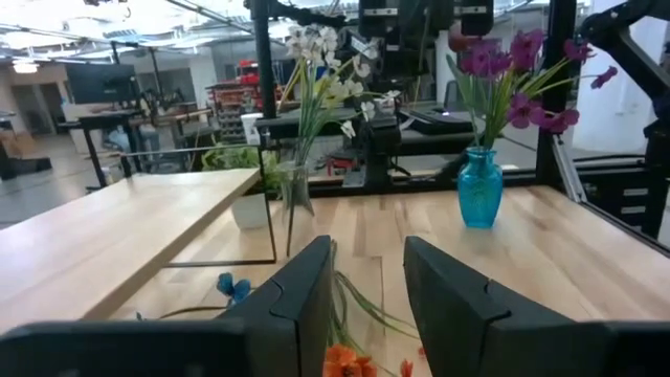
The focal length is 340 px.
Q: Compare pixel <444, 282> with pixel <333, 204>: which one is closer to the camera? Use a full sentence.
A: Of pixel <444, 282> and pixel <333, 204>, the camera is closer to pixel <444, 282>.
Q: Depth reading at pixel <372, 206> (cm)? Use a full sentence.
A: From the look of it, pixel <372, 206> is 57.9 cm from the camera.
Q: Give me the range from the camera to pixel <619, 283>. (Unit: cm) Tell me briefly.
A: The depth of pixel <619, 283> is 34.2 cm.
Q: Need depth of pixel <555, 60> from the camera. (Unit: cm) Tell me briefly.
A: From the lens, pixel <555, 60> is about 65.0 cm away.
